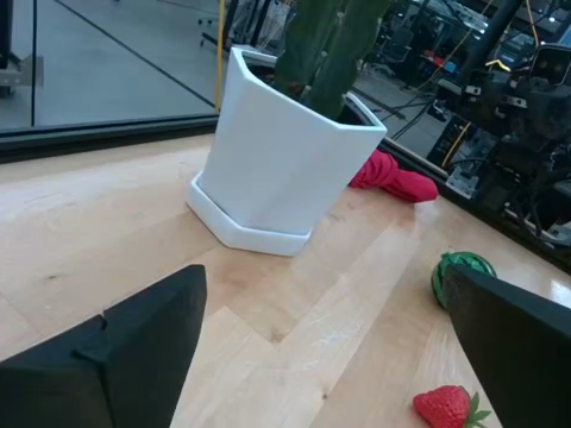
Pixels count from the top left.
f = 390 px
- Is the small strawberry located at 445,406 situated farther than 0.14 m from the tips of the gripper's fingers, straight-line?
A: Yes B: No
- A
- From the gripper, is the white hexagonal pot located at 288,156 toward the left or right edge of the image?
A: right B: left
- B
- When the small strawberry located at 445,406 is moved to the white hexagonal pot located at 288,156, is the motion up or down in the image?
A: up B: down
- A
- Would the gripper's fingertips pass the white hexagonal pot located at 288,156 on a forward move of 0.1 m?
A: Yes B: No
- B
